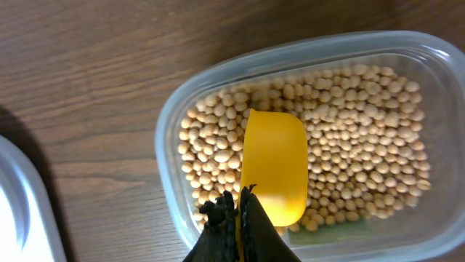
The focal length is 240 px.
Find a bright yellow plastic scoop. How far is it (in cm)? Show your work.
Pixel: (275, 140)
Endpoints: (242, 165), (307, 171)
Apparent size = √((307 - 242)² + (171 - 165)²) = 65 px
True size ≈ 3.4 cm
Depth = focal length · true size / apparent size = 240 · 3.4 / 65 = 12.6 cm
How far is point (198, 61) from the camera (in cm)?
19.1
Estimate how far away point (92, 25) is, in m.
0.20
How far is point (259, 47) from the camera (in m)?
0.18
